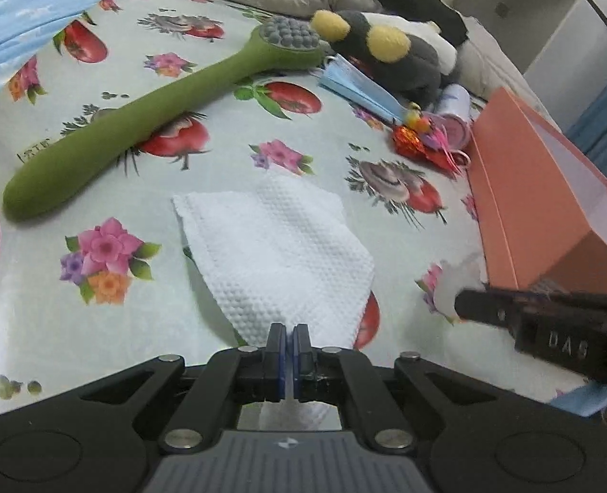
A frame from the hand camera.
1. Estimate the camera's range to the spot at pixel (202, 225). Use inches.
8.6 inches
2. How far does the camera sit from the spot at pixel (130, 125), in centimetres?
23.2 centimetres
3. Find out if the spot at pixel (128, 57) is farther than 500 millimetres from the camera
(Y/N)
N
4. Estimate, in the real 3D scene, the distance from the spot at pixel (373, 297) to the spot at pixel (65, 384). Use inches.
8.1 inches
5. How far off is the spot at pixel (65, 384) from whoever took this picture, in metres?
0.140 metres
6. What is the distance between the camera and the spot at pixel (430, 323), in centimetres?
25.7 centimetres
